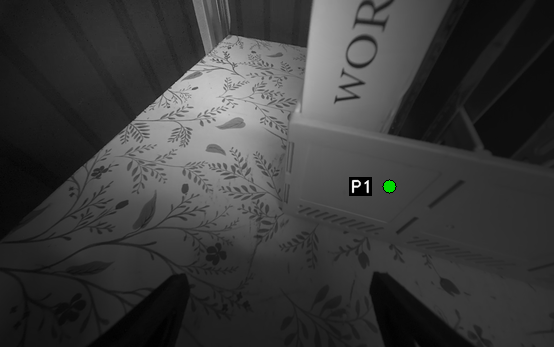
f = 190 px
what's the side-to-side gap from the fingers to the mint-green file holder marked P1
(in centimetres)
5.5 cm right

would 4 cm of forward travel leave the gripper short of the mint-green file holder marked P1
no

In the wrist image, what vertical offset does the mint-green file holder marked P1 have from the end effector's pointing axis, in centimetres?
4.0 cm up

